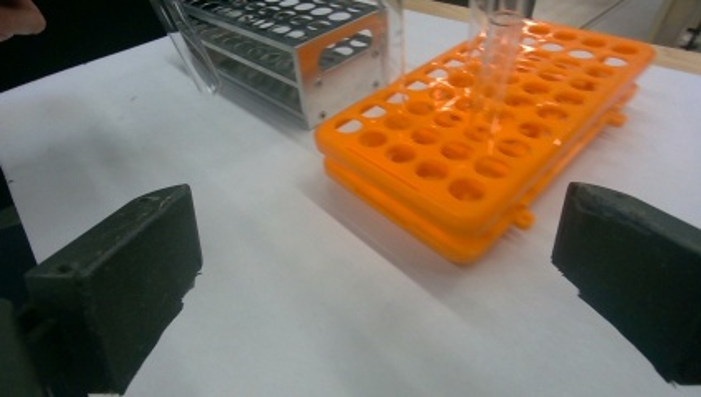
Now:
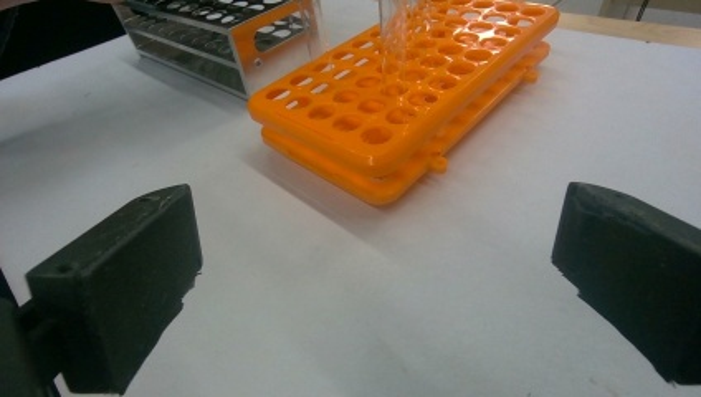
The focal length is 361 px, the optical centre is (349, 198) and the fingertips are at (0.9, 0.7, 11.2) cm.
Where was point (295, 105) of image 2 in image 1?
[369, 141]
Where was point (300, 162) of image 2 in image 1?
[367, 202]
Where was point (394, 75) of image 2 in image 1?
[478, 114]
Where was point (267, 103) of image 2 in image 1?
[337, 136]
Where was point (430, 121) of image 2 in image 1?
[527, 175]
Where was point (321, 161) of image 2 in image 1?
[396, 206]
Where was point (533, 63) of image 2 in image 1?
[620, 105]
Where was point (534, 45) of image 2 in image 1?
[627, 86]
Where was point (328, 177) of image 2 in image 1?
[400, 224]
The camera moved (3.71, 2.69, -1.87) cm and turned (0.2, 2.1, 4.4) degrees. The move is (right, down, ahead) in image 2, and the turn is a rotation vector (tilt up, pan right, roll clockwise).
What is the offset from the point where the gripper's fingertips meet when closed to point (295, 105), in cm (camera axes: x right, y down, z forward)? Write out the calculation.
In image 1: (369, 141)
Lens distortion: small
Without the rotation = (369, 141) rotated by (-0.2, -2.1, -4.4) degrees = (351, 141)
Parallax in x = 351 - 295 = 56 px
Pixels from centre = 351 - 349 = 2 px
Depth = (focal length * move right - pixels from centre * move ahead) / parallax = (361 * 3.71 - 2 * (-1.87)) / 56 = (1339.31 - (-3.74)) / 56 = 1343.05 / 56 = 24.0 cm
Right of the camera = (x - centre x) * depth / focal length = (295 - 349) * 24.0 / 361 = -3.6 cm
Down from the camera = (y - centre y) * depth / focal length = (105 - 198) * 24.0 / 361 = -6.2 cm
Offset = (right, down, depth) - fingertips = (-3.6, -6.2, 24.0) - (0.9, 0.7, 11.2) = (-4.5, -6.9, 12.8) cm
Is that point where the fingertips would close? no
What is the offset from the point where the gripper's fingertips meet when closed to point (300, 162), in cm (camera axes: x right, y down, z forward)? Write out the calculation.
In image 1: (367, 202)
Lens distortion: small
Without the rotation = (367, 202) rotated by (-0.2, -2.1, -4.4) degrees = (354, 202)
Parallax in x = 354 - 300 = 54 px
Pixels from centre = 354 - 349 = 5 px
Depth = (focal length * move right - pixels from centre * move ahead) / parallax = (361 * 3.71 - 5 * (-1.87)) / 54 = (1339.31 - (-9.35)) / 54 = 1348.66 / 54 = 25.0 cm
Right of the camera = (x - centre x) * depth / focal length = (300 - 349) * 25.0 / 361 = -3.4 cm
Down from the camera = (y - centre y) * depth / focal length = (162 - 198) * 25.0 / 361 = -2.5 cm
Offset = (right, down, depth) - fingertips = (-3.4, -2.5, 25.0) - (0.9, 0.7, 11.2) = (-4.3, -3.2, 13.8) cm
Is that point where the fingertips would close? no
